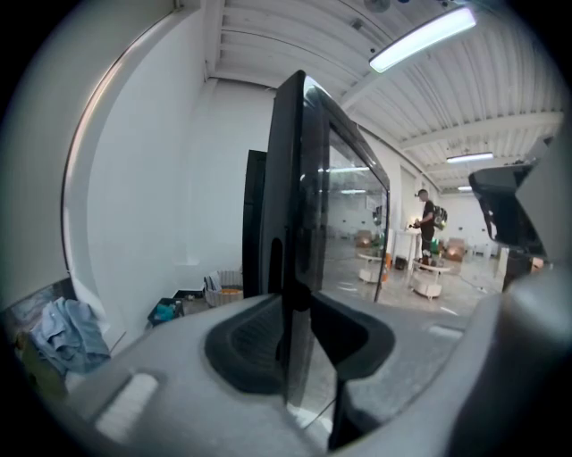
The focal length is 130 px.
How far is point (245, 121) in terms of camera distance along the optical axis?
149.6 cm

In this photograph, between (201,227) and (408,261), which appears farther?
(408,261)

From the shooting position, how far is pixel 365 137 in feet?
7.889

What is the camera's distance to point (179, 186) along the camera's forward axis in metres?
1.238

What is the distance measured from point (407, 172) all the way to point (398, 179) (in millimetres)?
938

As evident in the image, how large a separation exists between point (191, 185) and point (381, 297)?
9.232 ft

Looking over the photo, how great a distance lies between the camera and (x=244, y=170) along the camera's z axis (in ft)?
5.076

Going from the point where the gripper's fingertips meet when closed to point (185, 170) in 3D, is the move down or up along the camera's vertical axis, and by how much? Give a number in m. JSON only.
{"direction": "up", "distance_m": 0.711}

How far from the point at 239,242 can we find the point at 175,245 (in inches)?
29.08

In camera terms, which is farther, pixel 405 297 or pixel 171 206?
pixel 405 297

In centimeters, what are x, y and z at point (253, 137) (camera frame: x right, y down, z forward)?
(-49.4, -119.2, 155.7)

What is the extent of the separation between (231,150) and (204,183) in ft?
1.729

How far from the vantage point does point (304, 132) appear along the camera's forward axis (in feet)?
0.346

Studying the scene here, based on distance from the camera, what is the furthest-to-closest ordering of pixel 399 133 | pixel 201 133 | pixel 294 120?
1. pixel 399 133
2. pixel 201 133
3. pixel 294 120

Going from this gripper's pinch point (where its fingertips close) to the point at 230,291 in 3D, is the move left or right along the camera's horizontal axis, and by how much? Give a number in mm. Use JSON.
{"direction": "left", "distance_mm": 526}

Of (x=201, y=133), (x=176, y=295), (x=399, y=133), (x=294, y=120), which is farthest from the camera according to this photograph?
(x=399, y=133)

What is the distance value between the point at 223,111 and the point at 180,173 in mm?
1024

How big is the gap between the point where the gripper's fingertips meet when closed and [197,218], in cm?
163.7

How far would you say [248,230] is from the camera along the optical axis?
0.878 ft

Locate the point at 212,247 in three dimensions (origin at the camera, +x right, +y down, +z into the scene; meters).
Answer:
(-0.904, 0.240, 1.418)

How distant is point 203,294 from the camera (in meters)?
1.285

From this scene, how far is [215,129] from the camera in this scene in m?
1.359

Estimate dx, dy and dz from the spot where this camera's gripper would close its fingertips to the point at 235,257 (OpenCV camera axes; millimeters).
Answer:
(-669, 313, 1415)

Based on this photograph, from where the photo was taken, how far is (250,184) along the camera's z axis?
276mm

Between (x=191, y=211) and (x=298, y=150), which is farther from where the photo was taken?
(x=191, y=211)

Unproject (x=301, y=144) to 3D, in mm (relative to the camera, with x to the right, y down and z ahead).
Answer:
(9, -71, 105)

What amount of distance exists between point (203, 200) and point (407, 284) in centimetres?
340.6
